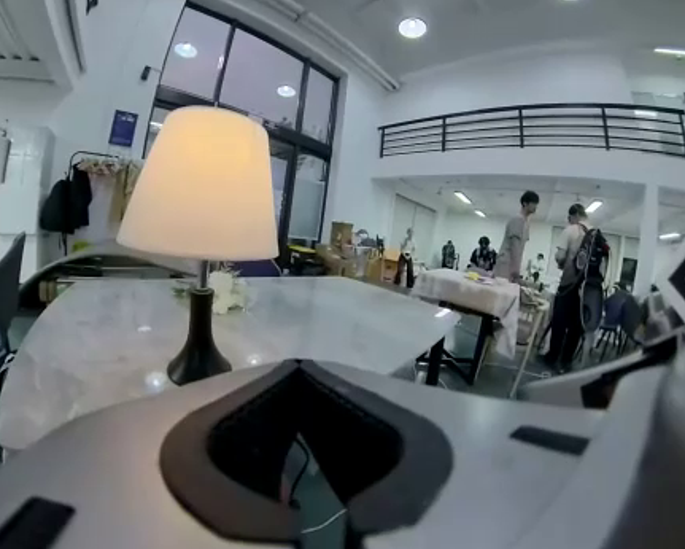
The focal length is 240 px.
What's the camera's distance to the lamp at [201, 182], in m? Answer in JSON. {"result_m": 0.21}
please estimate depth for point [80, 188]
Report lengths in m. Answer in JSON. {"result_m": 1.54}
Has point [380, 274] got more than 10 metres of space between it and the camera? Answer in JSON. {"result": false}
